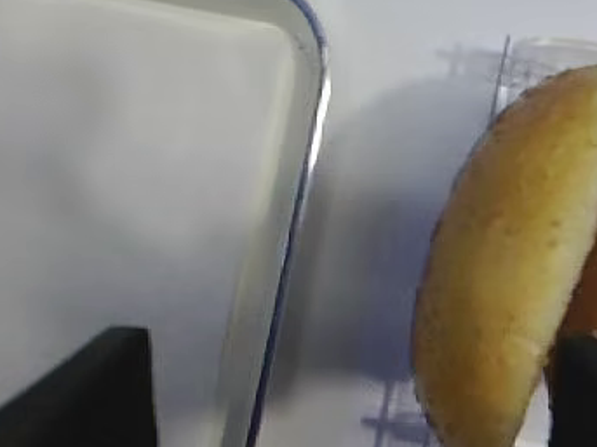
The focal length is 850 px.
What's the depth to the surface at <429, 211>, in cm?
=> 27.0 cm
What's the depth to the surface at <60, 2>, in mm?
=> 294 mm
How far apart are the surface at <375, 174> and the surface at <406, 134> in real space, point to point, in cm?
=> 1.6 cm
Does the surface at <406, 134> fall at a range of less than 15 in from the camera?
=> yes
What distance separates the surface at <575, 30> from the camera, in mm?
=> 258 mm
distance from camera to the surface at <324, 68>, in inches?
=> 10.0 in
